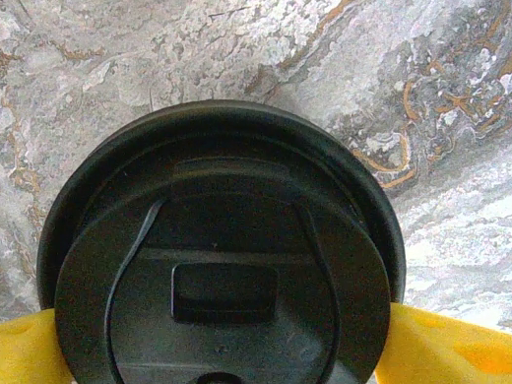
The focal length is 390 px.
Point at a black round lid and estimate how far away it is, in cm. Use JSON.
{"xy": [223, 269], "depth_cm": 7.7}
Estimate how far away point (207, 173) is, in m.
0.071
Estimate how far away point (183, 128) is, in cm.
8.4
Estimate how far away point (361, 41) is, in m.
0.128
